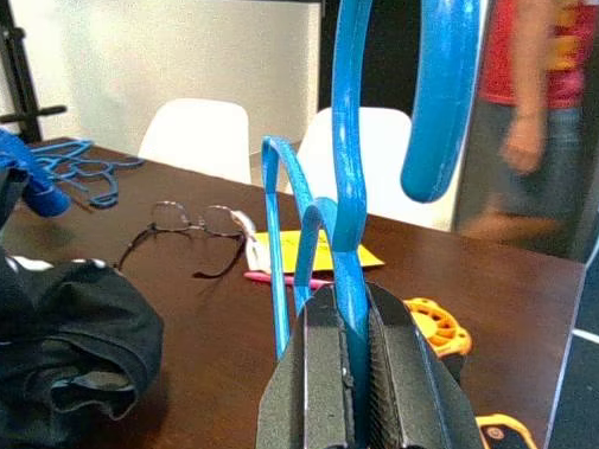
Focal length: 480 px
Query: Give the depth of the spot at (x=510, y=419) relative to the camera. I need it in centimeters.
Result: Approximately 24.6 cm
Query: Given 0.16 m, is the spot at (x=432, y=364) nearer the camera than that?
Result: Yes
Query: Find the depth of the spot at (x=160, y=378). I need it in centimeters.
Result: Approximately 36.3 cm
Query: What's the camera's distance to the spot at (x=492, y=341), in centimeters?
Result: Approximately 41.3 cm
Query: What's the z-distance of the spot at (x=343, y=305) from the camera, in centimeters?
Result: Approximately 9.1 cm
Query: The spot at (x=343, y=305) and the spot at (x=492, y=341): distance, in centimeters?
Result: Approximately 37.0 cm
